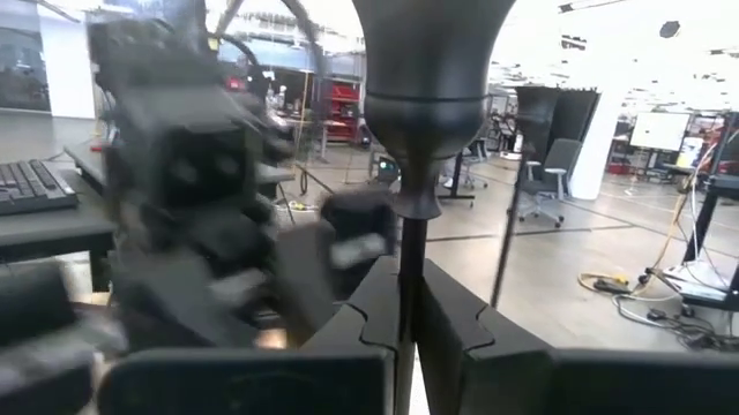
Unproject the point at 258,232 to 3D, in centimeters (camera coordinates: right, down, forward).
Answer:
(-5.2, 1.0, 17.3)

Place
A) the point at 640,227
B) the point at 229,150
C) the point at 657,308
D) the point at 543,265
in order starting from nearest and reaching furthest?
1. the point at 229,150
2. the point at 657,308
3. the point at 543,265
4. the point at 640,227

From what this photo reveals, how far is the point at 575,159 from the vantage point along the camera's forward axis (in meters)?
4.28

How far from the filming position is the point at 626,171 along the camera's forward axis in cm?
541.2

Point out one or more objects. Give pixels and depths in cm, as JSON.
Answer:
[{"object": "black holder", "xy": [407, 232], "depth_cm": 9.3}]

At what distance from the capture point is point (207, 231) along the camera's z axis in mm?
164

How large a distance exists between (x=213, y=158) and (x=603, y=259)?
141.84 inches

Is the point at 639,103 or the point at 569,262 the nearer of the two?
the point at 569,262

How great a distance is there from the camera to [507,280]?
2.63 metres

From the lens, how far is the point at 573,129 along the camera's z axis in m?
4.46

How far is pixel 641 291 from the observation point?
8.465ft

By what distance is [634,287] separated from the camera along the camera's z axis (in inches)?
104.05

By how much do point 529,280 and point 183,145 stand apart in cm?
281.4

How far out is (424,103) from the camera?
7.7 centimetres

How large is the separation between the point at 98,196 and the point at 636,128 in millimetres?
6126

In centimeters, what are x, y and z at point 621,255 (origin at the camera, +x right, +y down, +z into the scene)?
(217.9, 38.5, 323.7)

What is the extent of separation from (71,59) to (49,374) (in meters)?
5.54

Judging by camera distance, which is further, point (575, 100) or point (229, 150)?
point (575, 100)
